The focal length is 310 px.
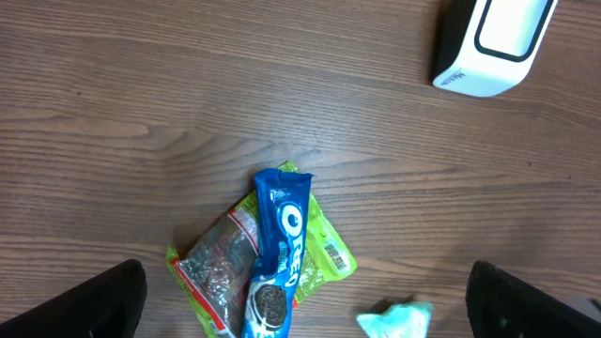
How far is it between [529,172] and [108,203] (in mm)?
513

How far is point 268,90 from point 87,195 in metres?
0.216

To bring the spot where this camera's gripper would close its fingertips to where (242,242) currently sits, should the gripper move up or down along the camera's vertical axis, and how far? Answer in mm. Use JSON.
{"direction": "down", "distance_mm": 38}

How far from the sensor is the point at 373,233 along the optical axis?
1.192ft

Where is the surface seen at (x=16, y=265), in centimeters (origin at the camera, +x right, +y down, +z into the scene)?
(-27.8, 9.3, 29.4)

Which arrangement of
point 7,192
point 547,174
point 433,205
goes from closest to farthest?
point 7,192 → point 433,205 → point 547,174

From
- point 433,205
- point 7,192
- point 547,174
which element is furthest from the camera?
point 547,174

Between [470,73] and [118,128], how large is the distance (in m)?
0.381

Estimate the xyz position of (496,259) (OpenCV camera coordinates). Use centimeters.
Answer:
(25.3, 11.7, 39.5)

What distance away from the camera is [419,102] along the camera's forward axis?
377 mm

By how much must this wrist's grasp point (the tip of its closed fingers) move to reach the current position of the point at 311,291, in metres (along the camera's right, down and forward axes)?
(0.011, 0.100, 0.239)

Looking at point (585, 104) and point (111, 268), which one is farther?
point (585, 104)

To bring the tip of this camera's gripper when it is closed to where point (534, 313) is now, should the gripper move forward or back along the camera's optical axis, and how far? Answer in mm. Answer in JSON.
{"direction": "back", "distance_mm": 29}

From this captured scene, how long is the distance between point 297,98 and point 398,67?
0.438ft

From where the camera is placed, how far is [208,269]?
0.293 m

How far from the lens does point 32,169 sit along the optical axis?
0.976 feet

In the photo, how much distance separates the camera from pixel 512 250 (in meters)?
0.399

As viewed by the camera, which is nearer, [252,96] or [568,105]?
[252,96]

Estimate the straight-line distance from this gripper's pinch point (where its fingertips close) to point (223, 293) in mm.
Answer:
225

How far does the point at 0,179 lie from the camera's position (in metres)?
0.292

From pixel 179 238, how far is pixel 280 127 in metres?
0.162

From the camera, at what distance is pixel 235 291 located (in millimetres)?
295

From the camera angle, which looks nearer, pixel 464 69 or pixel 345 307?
pixel 464 69

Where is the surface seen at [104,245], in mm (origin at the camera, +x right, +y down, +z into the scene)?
(-202, 77, 308)

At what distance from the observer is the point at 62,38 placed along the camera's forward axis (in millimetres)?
304

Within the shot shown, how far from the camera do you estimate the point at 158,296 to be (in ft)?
1.042

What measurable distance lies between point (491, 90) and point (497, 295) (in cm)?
36.1
